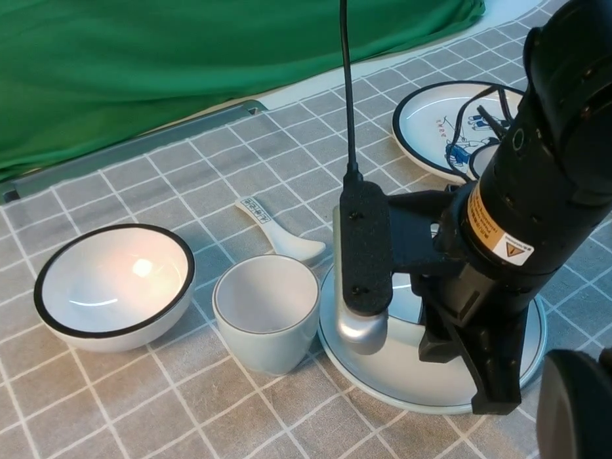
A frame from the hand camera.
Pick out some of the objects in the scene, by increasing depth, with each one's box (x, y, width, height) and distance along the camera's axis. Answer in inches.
- white cup: [213, 254, 107, 122], 17.5 in
- white bowl with black rim: [33, 224, 162, 129], 18.5 in
- white ceramic spoon: [235, 197, 90, 65], 21.1 in
- white plate: [392, 81, 131, 103], 26.6 in

